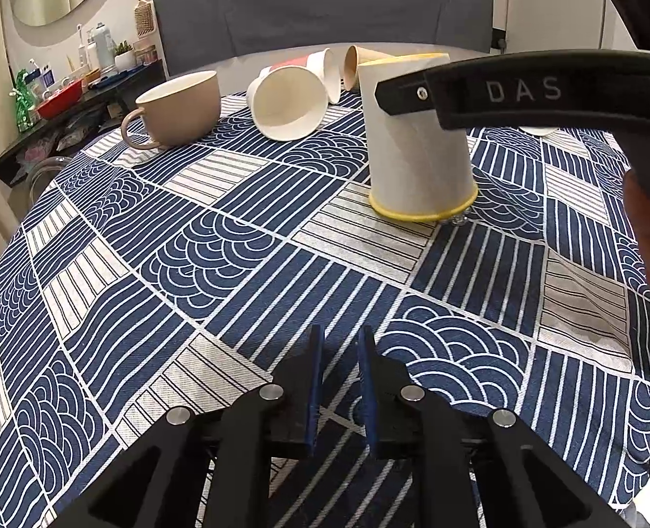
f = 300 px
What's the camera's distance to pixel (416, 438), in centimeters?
6.4
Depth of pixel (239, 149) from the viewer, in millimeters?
272
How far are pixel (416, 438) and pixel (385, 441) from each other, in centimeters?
0.8
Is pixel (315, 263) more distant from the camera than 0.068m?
yep
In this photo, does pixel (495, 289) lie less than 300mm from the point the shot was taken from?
yep
